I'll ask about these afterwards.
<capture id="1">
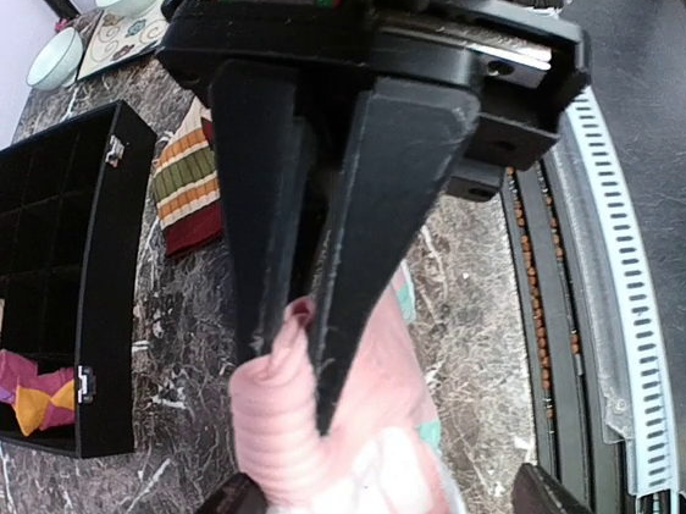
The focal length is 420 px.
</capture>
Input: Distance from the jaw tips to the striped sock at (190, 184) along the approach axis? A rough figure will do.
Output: The along-axis distance from the fingertips to the striped sock at (190, 184) works out to 33 cm.
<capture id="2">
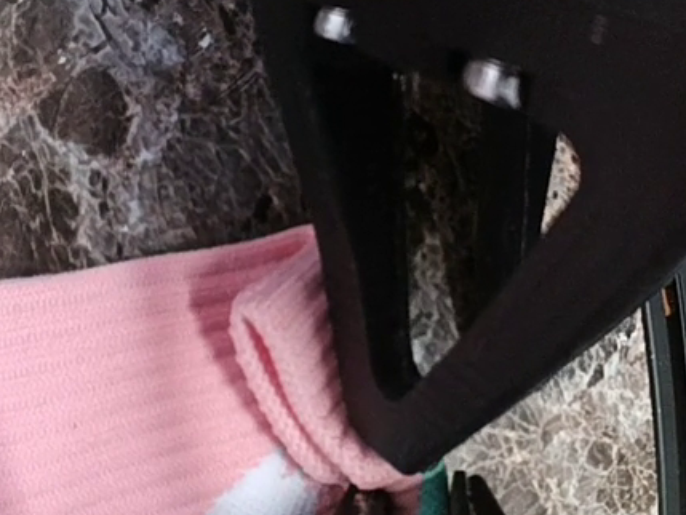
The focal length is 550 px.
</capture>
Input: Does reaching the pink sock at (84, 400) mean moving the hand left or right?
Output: In this image, the pink sock at (84, 400) sits on the gripper's left.
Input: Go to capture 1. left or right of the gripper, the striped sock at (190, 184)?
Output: The striped sock at (190, 184) is positioned to the gripper's left.
